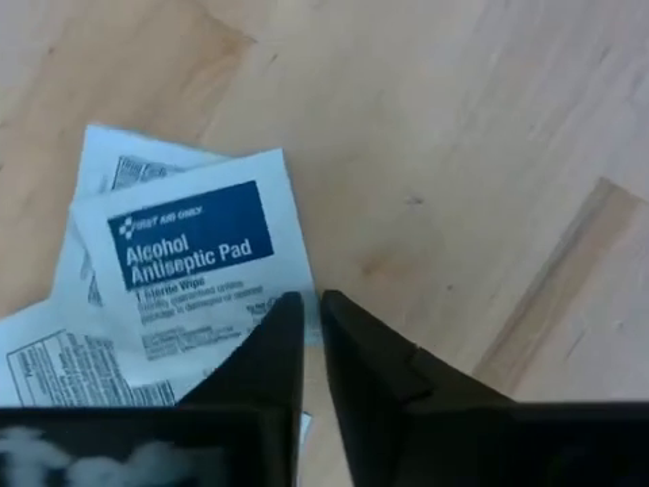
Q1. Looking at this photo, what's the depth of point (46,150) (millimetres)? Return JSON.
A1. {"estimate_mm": 98}

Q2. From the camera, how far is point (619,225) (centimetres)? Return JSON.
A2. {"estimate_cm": 10.2}

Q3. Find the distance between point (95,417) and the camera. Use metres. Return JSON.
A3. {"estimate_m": 0.033}

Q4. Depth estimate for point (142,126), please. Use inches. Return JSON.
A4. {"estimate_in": 3.8}

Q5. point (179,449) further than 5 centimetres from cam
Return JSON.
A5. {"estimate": false}

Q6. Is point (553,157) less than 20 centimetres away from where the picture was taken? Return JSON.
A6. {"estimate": true}

